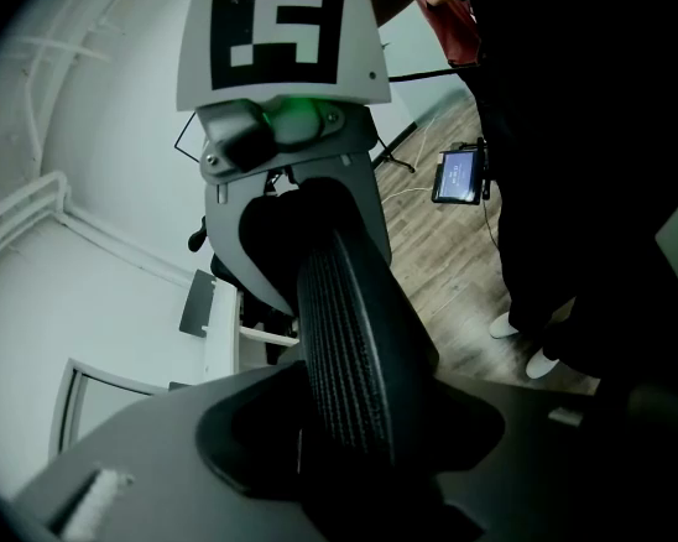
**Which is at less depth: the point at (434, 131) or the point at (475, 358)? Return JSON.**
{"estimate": "point at (475, 358)"}

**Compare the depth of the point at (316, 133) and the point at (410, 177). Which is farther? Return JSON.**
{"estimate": "point at (410, 177)"}

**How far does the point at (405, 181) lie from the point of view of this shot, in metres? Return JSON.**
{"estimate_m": 1.65}

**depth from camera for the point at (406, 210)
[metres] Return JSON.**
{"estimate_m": 1.50}

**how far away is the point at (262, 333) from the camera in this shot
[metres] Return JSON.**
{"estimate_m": 1.36}

